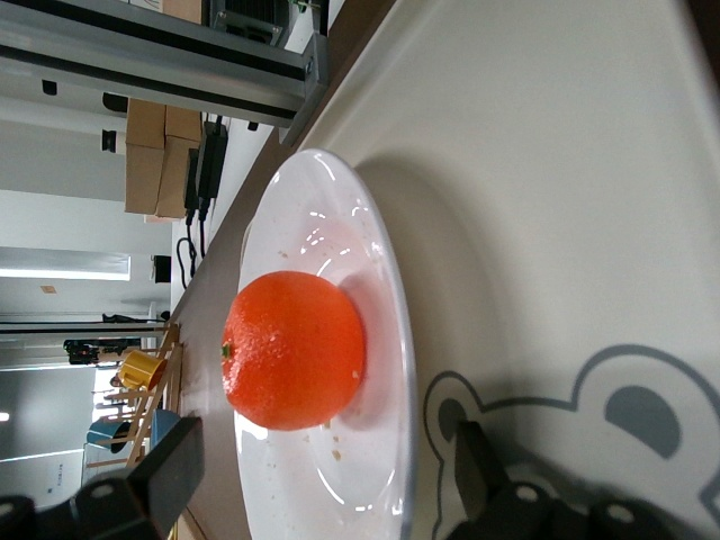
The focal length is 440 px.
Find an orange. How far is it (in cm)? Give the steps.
Pixel: (294, 340)
Endpoints: (294, 271), (294, 429)
Apparent size = 429 - 271 = 158 px
Real size ≈ 7.0 cm
Distance = focal length * real size / apparent size = 440 * 7.0 / 158 = 19.5 cm
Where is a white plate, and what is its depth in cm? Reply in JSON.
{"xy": [339, 480], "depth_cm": 22.5}
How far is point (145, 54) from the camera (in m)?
0.25
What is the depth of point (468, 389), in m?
0.15
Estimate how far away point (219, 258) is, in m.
0.59
